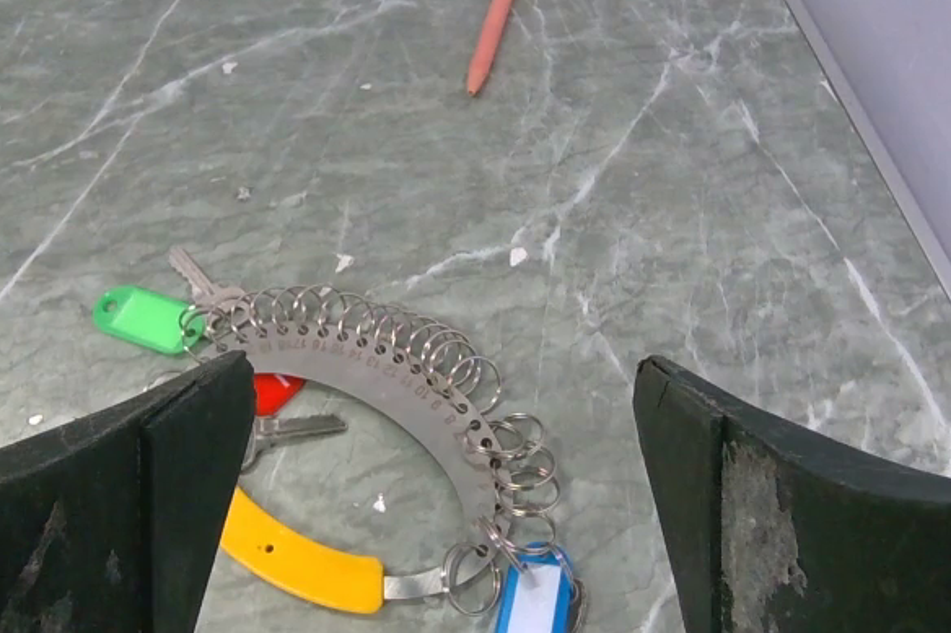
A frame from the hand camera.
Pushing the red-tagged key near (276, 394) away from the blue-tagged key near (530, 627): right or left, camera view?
left

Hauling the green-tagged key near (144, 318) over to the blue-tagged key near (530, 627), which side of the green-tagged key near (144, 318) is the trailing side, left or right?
left

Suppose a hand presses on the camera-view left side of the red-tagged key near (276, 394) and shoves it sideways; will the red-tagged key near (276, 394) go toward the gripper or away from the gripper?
toward the gripper

